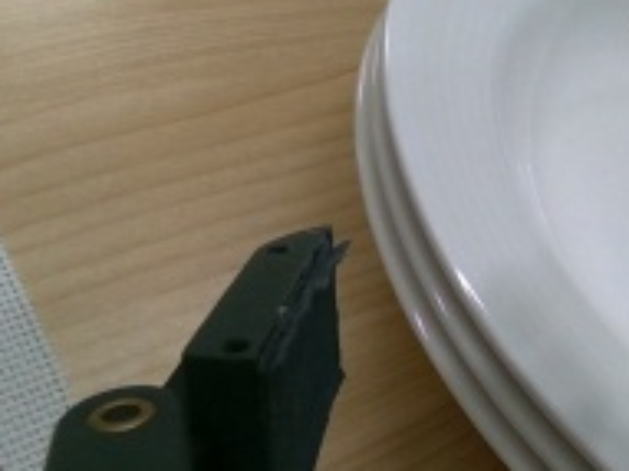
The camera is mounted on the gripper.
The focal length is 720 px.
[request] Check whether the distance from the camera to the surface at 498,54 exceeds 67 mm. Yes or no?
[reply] yes
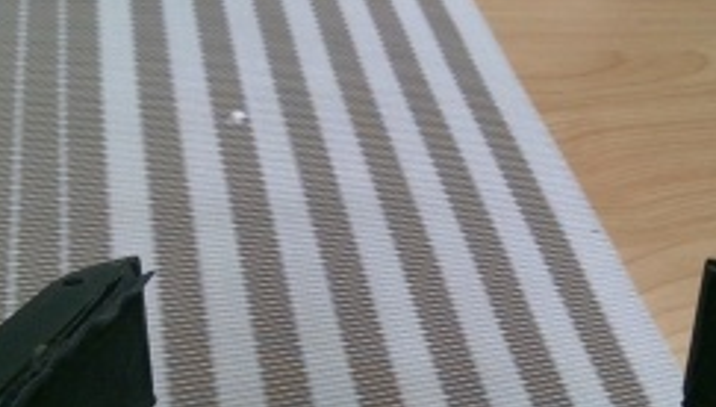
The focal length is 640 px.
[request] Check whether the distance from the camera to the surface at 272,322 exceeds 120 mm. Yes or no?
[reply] yes
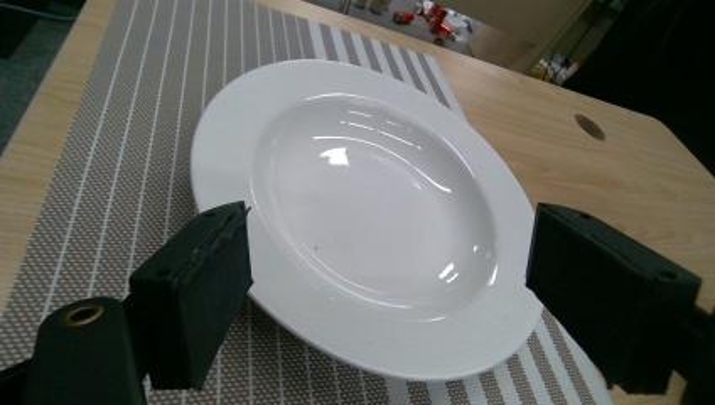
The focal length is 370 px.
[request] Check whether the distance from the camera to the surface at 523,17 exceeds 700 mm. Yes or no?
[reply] yes
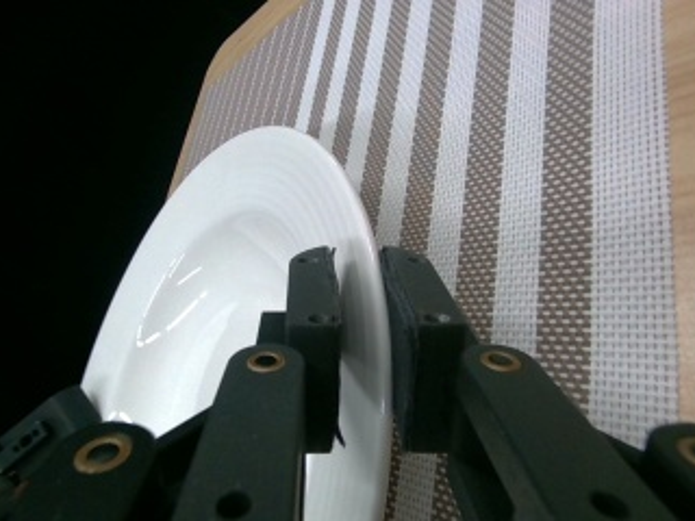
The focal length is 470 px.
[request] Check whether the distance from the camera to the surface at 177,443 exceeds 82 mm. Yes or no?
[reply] no
